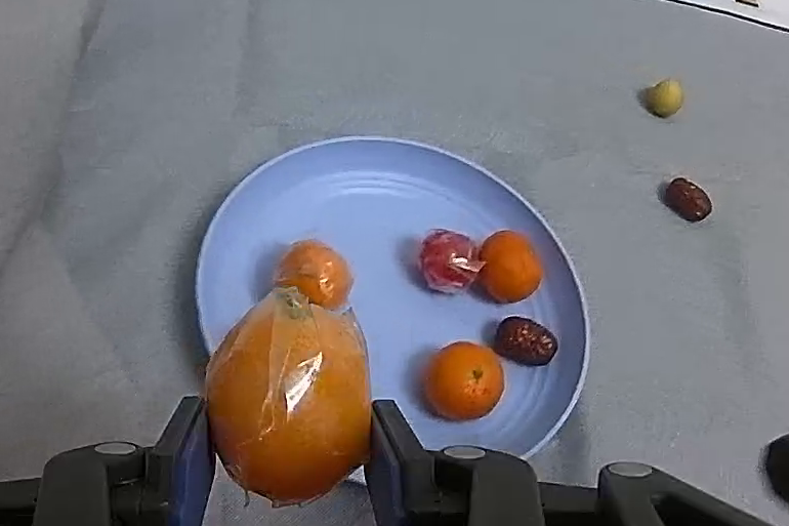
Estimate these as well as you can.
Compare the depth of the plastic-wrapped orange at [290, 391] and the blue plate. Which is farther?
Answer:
the blue plate
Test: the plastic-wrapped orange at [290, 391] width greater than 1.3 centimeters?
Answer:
yes
